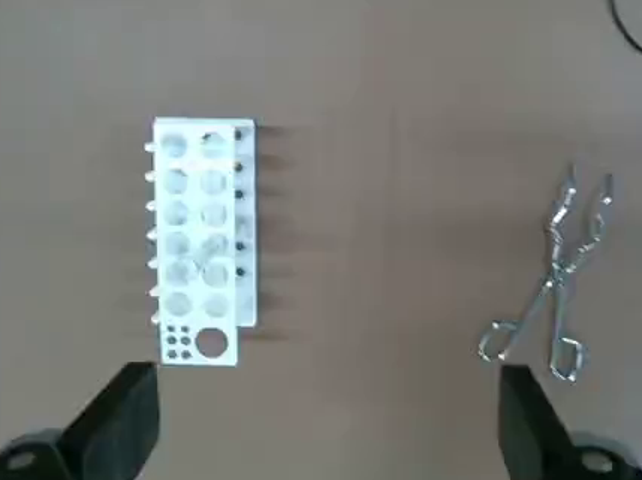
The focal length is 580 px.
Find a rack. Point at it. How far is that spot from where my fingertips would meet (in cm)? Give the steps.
Where the fingertips would meet: pixel (332, 372), depth ≈ 15.6 cm
Rack: pixel (201, 242), depth ≈ 51.7 cm
Ahead = object depth - fingertip depth = 51.7 - 15.6 = 36.1 cm
Right of the fingertips ≈ -13.6 cm
Down from the fingertips ≈ 0.1 cm
Straight-line distance = √(ahead² + right² + down²) = √(36.1² + (-13.6)² + 0.1²) = 38.6 cm
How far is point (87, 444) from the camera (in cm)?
10.7
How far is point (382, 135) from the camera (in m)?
0.595
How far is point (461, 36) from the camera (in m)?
0.578
